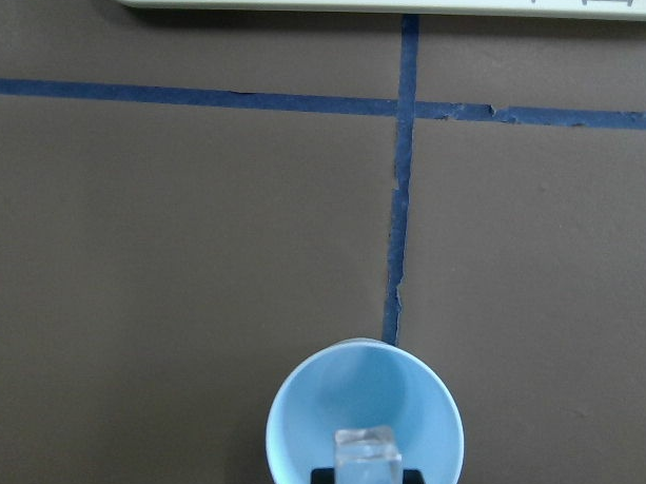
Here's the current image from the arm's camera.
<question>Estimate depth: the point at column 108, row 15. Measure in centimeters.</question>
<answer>About 29.1 cm.</answer>
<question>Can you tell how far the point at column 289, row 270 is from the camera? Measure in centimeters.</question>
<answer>About 27.9 cm.</answer>
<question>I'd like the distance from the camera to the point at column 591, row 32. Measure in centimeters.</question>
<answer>About 27.6 cm.</answer>
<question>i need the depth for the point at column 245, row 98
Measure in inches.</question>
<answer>About 11.2 in.</answer>
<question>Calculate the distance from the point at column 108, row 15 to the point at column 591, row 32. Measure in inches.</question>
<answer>About 11.2 in.</answer>
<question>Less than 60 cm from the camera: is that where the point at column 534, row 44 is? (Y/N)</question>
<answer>Y.</answer>
